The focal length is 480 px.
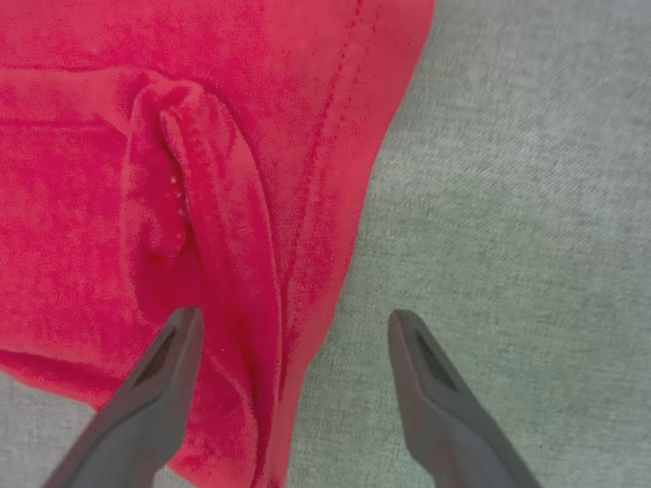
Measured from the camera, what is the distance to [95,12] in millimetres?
126

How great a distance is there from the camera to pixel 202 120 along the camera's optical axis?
0.378 feet

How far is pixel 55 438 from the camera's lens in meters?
0.128

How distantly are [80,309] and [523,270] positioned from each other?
0.118 meters

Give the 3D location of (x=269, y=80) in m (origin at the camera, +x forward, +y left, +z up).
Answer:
(0.124, 0.015, 0.042)

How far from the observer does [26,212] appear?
4.92 inches

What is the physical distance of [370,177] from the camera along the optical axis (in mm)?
127

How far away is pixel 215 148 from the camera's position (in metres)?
0.116

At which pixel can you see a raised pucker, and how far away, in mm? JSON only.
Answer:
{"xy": [192, 183], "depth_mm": 116}

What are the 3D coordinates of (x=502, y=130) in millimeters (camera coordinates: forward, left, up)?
(128, -46, 29)

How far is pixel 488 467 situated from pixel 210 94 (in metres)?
0.104

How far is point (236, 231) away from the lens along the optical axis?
4.67 inches

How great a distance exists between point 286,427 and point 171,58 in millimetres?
103

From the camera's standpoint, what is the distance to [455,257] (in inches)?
5.04
